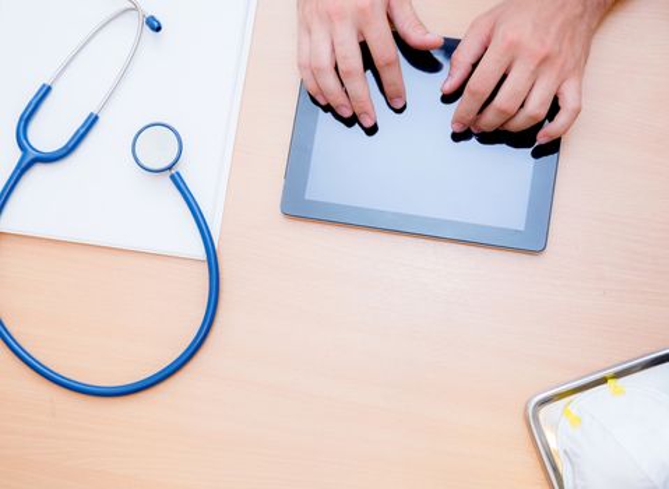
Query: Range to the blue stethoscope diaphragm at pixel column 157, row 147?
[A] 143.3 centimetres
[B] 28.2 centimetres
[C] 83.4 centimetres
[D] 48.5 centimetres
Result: C
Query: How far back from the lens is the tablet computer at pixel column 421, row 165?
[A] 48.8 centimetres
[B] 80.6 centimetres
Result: B
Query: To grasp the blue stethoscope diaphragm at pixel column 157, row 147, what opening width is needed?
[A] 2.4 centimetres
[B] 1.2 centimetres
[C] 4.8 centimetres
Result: C
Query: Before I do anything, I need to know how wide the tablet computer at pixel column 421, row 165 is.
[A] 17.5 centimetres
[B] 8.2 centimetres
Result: A
